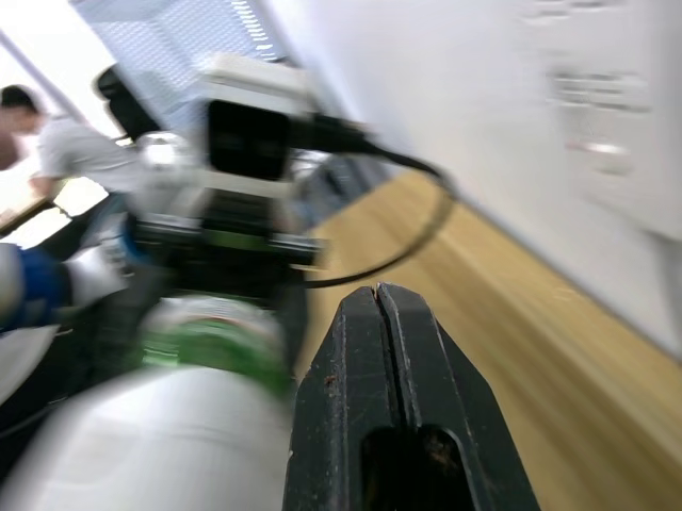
At what distance from the camera does the spot at <405, 444> appear?
Answer: 60 millimetres
Estimate how far from the lens the spot at <506, 353> is.
Answer: 376 millimetres
Tell me which of the spot at <565, 260> and the spot at <629, 150> sits nearer to the lens.
Answer: the spot at <629, 150>
Report the point-to-point distance between the spot at <629, 150> and the spot at <364, 327>.
Answer: 176 millimetres
Depth to the spot at <646, 379>, please.
Answer: 310 millimetres
